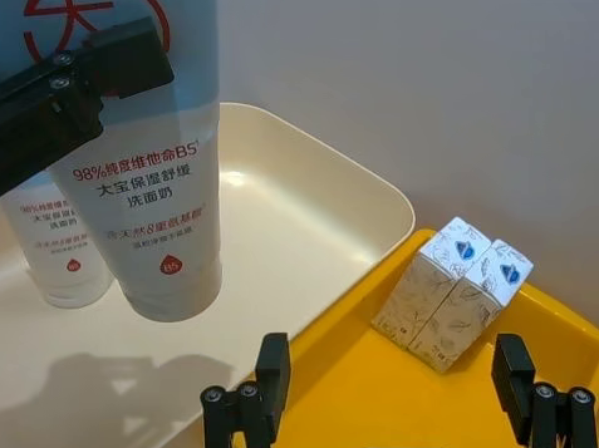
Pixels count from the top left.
- Guess the length of the cream speckled carton @ <445, 257>.
- 112 mm
- Tell me the width of the cream speckled carton @ <445, 257> in the real world.
- 33 mm
- how far away is the cream speckled carton @ <445, 257> from the camera in this shot
- 348 mm
